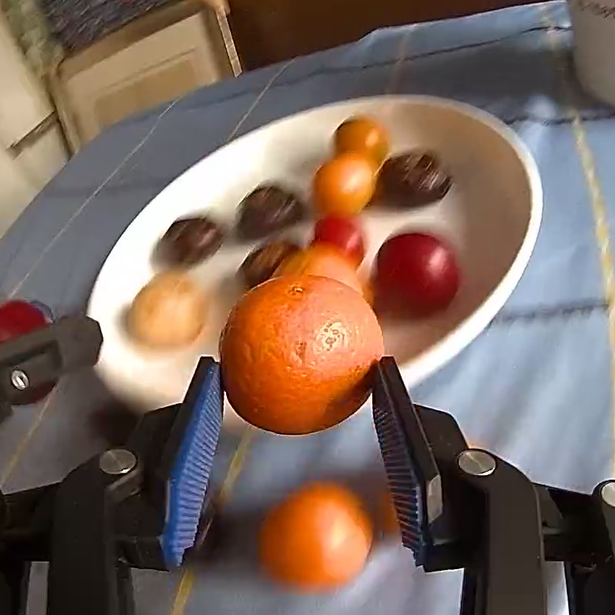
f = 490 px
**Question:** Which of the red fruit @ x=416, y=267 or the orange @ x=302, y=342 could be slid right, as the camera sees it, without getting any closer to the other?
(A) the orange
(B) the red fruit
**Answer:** B

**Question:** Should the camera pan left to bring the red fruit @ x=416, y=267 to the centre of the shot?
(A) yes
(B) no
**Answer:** B

